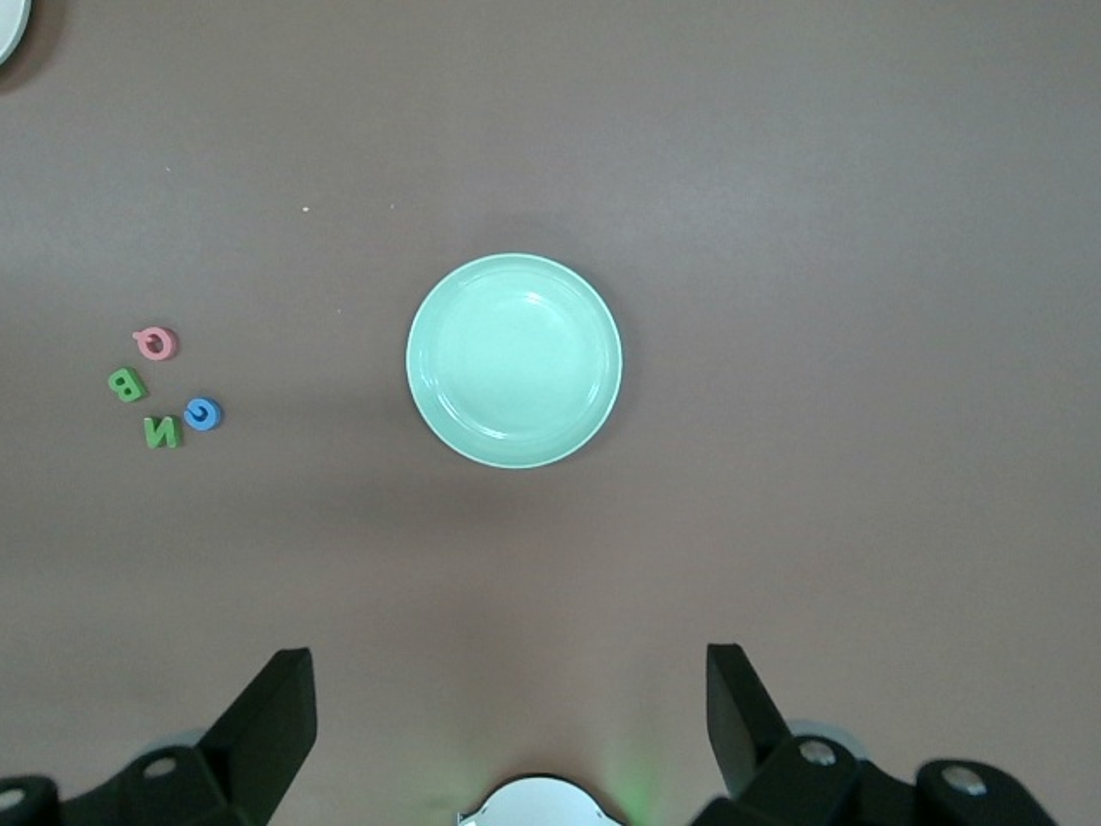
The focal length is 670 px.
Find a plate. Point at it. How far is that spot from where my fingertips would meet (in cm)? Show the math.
Where the fingertips would meet: pixel (510, 658), depth ≈ 16.4 cm
Plate: pixel (513, 353), depth ≈ 63.2 cm
Forward = object depth − fingertip depth = 63.2 − 16.4 = 46.8 cm
Right of the fingertips ≈ -2.8 cm
Down from the fingertips ≈ -11.9 cm
Total distance = √(forward² + right² + down²) = √(46.8² + (-2.8)² + (-11.9)²) = 48.4 cm
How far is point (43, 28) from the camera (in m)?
0.598
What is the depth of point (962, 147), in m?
0.585
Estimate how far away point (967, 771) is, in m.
0.095
